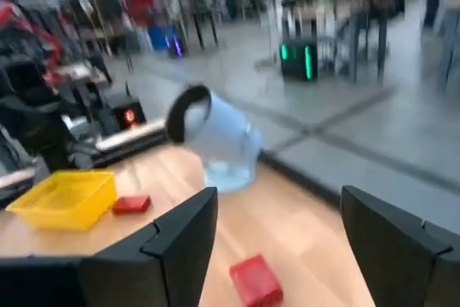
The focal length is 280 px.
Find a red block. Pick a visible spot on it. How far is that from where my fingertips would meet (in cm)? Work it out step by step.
Where the fingertips would meet: at (283, 199), depth ~ 10.9 cm
Red block: at (258, 286), depth ~ 31.6 cm
Forward = object depth - fingertip depth = 31.6 - 10.9 = 20.7 cm
Right of the fingertips ~ -0.8 cm
Down from the fingertips ~ 13.5 cm
Total distance = sqrt(forward**2 + right**2 + down**2) = sqrt(20.7**2 + (-0.8)**2 + 13.5**2) = 24.7 cm
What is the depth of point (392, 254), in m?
0.07
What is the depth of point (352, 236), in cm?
9.5
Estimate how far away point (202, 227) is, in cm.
8.5
